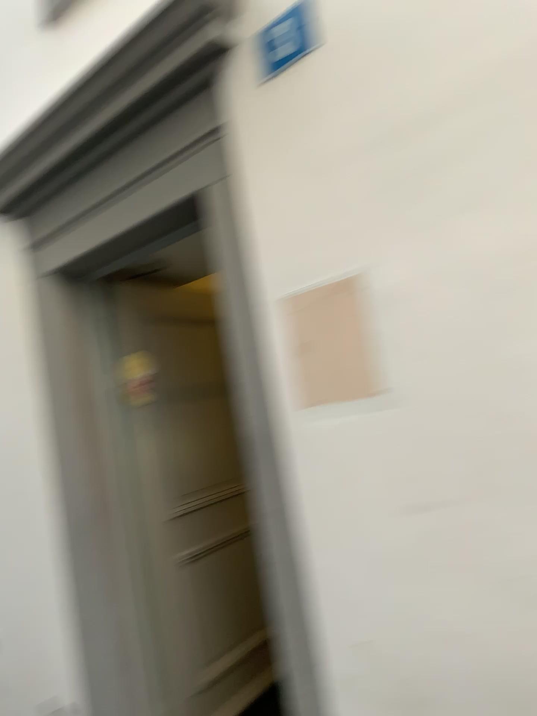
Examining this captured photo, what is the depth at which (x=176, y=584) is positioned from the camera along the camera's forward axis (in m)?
2.98

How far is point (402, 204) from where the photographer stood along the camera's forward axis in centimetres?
150

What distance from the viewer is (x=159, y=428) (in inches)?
122

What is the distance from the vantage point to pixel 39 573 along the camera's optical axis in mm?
2713

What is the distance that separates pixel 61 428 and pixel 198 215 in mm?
1211

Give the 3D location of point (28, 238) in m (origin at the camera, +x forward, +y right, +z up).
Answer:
(2.74, -1.10, 0.52)

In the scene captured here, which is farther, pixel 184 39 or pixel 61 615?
pixel 61 615

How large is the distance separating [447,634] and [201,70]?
1.79m

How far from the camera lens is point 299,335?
1.73m

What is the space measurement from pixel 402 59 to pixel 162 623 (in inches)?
102

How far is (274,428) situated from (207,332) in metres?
1.89

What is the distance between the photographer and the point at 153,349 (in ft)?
10.5

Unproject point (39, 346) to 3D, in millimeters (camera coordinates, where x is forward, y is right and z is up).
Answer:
(2703, -1034, 15)

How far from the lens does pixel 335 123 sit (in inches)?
63.5

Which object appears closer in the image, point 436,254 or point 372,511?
point 436,254

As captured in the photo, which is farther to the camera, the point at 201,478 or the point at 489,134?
the point at 201,478

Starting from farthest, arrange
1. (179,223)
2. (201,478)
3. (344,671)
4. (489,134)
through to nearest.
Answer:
(201,478)
(179,223)
(344,671)
(489,134)

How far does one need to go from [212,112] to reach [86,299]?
1.30 m

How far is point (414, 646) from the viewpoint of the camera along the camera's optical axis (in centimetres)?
151

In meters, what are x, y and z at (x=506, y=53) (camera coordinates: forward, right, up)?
(1.31, 0.53, 0.65)

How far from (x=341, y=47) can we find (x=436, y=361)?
871mm

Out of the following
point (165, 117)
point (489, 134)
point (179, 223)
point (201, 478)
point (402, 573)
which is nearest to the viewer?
point (489, 134)

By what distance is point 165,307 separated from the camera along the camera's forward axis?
10.9 feet
